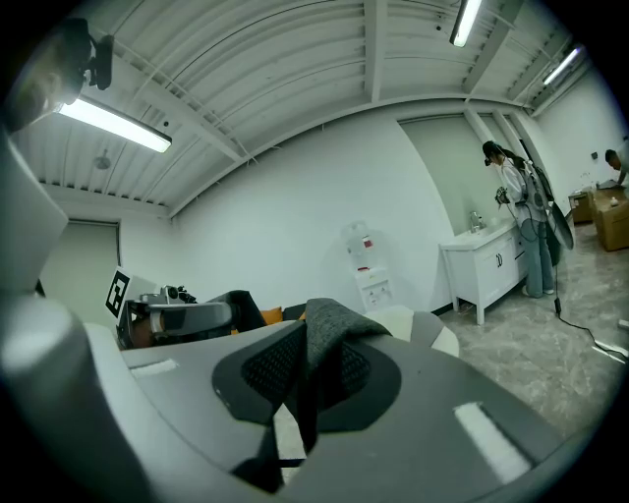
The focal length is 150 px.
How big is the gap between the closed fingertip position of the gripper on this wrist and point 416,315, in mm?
1309

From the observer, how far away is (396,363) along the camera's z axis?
0.047 metres

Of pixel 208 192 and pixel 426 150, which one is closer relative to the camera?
pixel 426 150

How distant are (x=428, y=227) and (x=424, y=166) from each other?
28.88 inches

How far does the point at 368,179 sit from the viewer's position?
1.527 m

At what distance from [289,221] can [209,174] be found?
1.479 meters

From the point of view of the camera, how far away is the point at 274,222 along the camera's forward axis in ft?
5.857

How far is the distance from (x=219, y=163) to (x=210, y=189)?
50.8 centimetres

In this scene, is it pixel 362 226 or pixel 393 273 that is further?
pixel 393 273

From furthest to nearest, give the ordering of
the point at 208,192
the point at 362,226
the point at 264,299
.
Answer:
the point at 208,192, the point at 264,299, the point at 362,226

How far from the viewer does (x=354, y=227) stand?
1313 mm

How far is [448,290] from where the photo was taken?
132.0 cm

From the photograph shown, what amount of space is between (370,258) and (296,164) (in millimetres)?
1432

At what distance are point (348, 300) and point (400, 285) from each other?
1.958ft

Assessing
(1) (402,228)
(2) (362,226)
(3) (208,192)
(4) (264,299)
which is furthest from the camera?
(3) (208,192)

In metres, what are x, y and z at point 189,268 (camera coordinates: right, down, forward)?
(-2.219, 0.345, 2.187)

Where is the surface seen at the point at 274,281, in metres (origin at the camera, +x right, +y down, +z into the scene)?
(-0.481, 0.398, 1.784)

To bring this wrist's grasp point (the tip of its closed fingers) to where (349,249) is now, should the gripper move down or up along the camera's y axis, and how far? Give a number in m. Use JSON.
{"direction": "up", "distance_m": 0.056}

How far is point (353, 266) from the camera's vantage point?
54.61 inches

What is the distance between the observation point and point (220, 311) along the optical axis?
0.436 ft

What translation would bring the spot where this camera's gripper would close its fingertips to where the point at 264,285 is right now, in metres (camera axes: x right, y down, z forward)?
(-0.614, 0.407, 1.708)

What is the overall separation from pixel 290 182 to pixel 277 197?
252 mm

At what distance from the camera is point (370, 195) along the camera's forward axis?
1.527 meters

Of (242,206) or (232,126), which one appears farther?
(242,206)

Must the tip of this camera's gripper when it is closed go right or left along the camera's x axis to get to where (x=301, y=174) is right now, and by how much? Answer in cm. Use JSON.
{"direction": "left", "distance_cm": 14.4}

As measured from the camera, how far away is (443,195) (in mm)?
1412

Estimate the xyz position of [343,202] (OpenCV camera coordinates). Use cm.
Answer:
(33.3, -51.9, 159.4)
